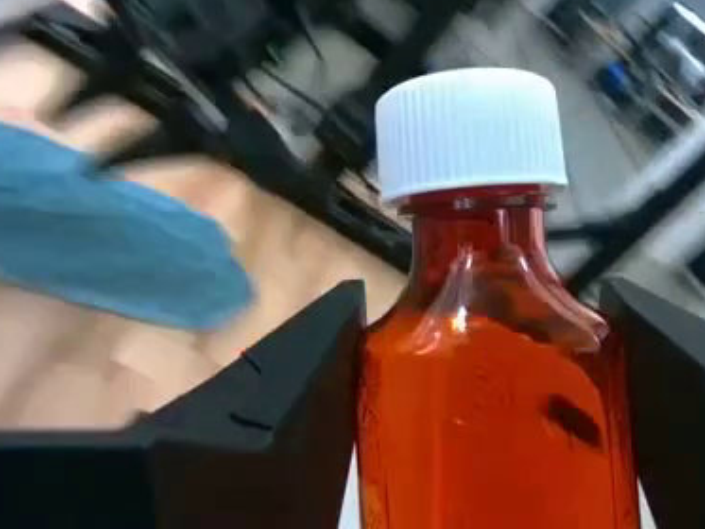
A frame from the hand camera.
Suppose a fan blew on the white cap at (467, 119) from the side that faces away from the centre of the picture. Which way would it get pushed, left or right?
Left
With pixel x increasing to the right, is the small red bottle at (492, 412)'s x-coordinate minus the image centre's x positive or negative?
Positive
